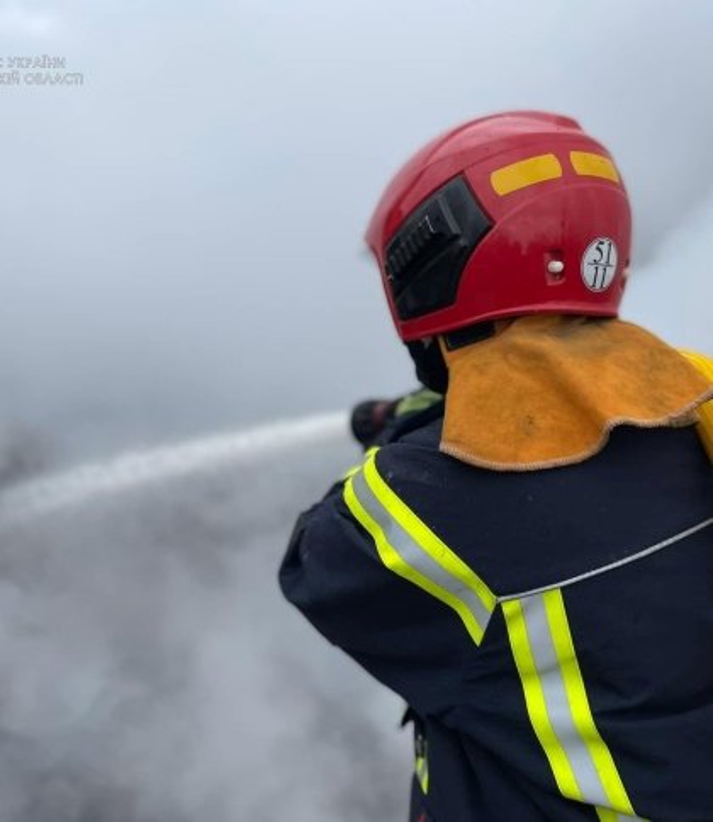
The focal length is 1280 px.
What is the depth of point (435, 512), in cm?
122.8
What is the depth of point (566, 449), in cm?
120.7
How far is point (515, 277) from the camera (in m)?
1.324
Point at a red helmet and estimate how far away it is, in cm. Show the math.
Pixel: (503, 225)
Edge pixels: (377, 258), (625, 191)
Size in pixels = √((625 − 377)² + (258 − 191)²) = 257 px
Actual size ≈ 27.0 cm
Depth = focal length × actual size / size in pixels = 1280 × 27.0 / 257 = 134.5 cm
